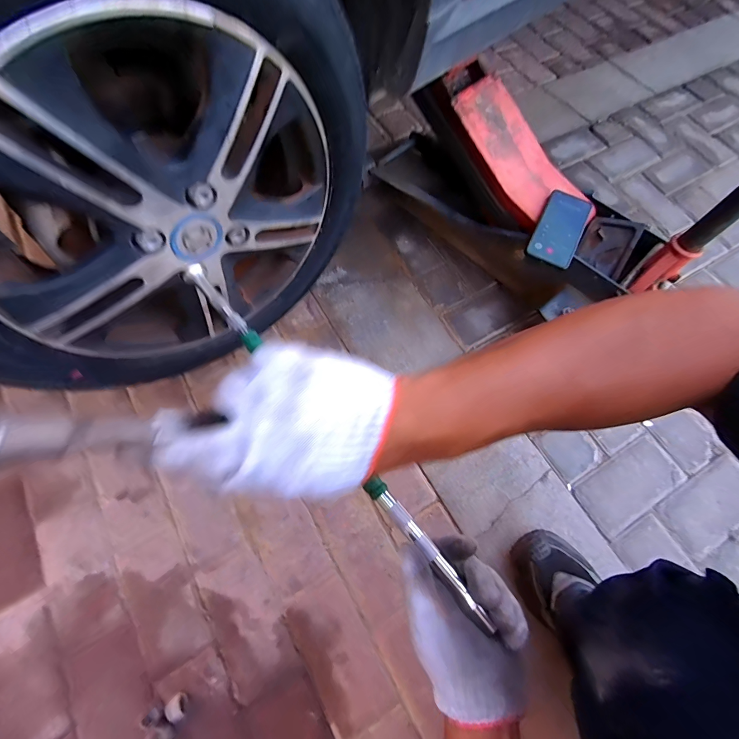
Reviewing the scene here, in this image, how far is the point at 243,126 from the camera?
34.3cm

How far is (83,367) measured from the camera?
1.371 feet

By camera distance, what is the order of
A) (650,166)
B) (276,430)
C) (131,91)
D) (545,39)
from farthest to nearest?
(545,39) > (650,166) > (131,91) > (276,430)

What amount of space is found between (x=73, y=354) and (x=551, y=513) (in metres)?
0.728

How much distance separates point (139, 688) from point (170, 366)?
1.495ft

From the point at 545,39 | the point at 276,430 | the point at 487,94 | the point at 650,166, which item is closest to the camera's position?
the point at 276,430

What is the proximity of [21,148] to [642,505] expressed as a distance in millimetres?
892

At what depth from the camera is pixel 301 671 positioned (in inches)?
19.99

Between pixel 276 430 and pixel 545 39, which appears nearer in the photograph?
pixel 276 430

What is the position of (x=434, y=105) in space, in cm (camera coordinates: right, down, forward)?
(11.5, -46.9, 62.0)

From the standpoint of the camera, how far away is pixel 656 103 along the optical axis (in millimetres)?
984

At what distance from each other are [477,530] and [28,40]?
715 millimetres

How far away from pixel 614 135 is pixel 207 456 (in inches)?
48.11

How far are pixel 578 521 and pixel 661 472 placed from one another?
18.3 cm

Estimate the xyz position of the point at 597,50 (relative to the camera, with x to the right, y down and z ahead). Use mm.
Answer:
(695, -973, 1061)

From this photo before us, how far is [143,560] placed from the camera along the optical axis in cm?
55.4

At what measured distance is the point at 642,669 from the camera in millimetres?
199

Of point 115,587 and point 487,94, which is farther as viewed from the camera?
point 487,94

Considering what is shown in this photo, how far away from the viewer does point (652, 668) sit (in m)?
0.195

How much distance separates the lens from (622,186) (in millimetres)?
870

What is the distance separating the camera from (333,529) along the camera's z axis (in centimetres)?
57.6

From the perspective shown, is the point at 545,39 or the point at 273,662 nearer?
the point at 273,662

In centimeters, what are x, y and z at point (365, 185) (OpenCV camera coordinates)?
(-1.0, -42.5, 80.4)
